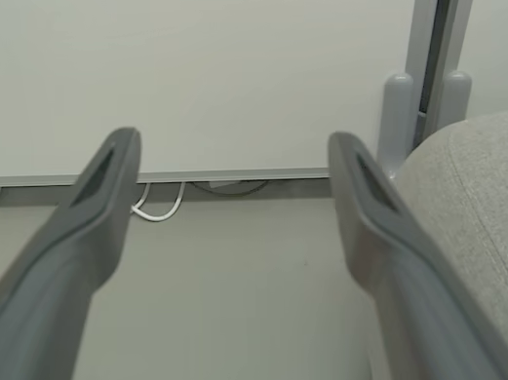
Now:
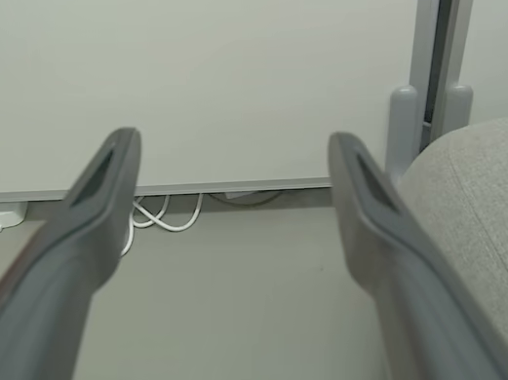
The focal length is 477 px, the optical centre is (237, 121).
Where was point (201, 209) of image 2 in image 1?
[183, 199]
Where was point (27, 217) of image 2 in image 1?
[0, 204]
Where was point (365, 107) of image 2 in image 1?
[357, 97]
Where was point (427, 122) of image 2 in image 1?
[422, 111]
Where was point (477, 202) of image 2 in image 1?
[481, 206]
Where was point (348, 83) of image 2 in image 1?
[340, 69]
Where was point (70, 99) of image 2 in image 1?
[43, 80]
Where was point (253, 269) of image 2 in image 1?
[235, 263]
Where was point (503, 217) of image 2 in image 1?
out of view
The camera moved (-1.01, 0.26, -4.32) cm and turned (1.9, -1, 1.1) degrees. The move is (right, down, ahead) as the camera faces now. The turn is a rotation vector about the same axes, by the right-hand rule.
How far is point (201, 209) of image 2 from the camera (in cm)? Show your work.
In image 1: (183, 199)
Lens distortion: small
Corrected for the turn = (183, 199) rotated by (-1.9, 1, -1.1) degrees = (193, 216)
Shift in x = 193 - 201 = -8 px, too small to triangulate
Depth by eye ≈ 86.3 cm
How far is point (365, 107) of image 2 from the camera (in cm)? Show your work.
In image 1: (357, 97)
Lens distortion: small
Corrected for the turn = (357, 97) rotated by (-1.9, 1, -1.1) degrees = (365, 110)
Shift in y = 110 - 107 = 3 px, too small to triangulate
Depth by eye ≈ 72.2 cm
